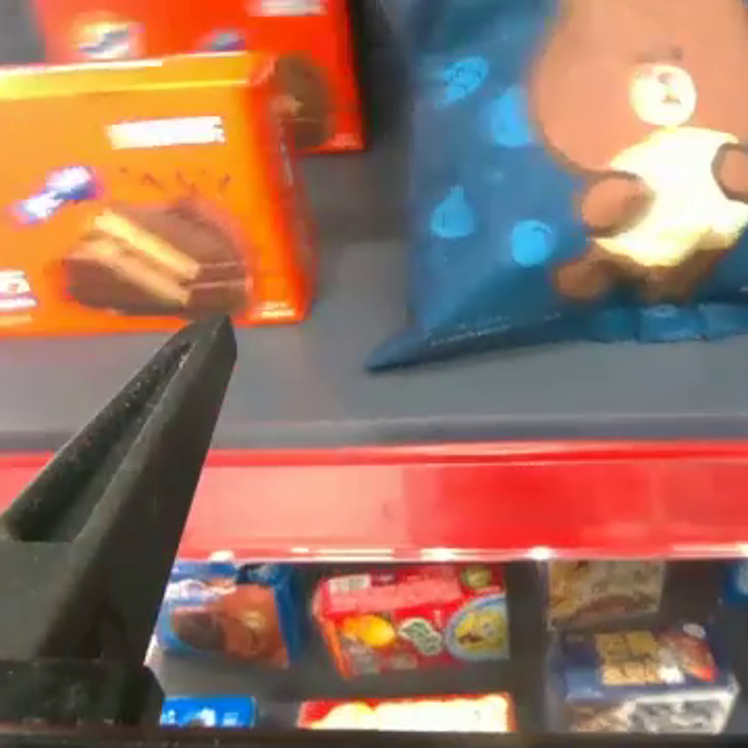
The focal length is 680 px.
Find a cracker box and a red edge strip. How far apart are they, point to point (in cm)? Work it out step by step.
Cracker box: at (63, 198), depth ≈ 24.5 cm
Red edge strip: at (595, 499), depth ≈ 22.8 cm
Offset in the image plane ≈ 21.7 cm
Depth offset = 24.5 - 22.8 = 1.7 cm
Distance = sqrt(offset in the image plane^2 + depth offset^2) = sqrt(21.7^2 + 1.7^2) = 21.8 cm
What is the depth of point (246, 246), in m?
0.258
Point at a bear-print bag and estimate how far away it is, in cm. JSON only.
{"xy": [640, 206], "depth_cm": 22.0}
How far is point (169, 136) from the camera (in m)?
0.231
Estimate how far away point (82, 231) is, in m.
0.253
